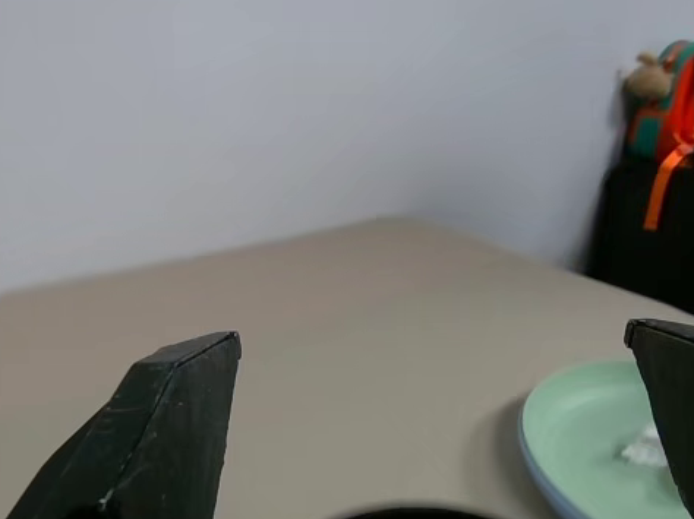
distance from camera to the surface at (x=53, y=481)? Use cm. ~6.1 cm.
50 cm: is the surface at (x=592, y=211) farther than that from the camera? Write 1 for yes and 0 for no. 1
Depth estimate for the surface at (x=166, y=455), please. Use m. ~0.069 m.
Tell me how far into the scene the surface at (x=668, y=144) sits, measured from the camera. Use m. ~0.999 m.
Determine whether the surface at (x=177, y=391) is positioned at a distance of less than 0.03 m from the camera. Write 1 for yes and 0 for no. 0
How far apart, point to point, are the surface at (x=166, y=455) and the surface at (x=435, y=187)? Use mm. ~798 mm.
